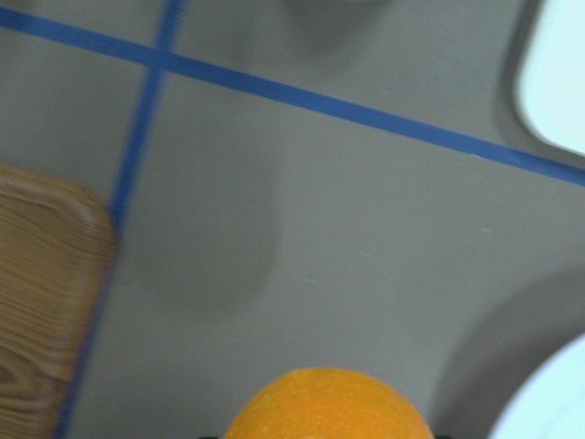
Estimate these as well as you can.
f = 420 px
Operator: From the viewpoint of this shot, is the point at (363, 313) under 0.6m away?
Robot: yep
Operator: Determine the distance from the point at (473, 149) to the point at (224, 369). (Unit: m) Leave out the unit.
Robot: 0.195
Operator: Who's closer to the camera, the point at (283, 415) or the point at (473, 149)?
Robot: point at (283, 415)
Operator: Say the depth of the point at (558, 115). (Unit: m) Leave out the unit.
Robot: 0.251
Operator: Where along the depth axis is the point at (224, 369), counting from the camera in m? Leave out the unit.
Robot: 0.245
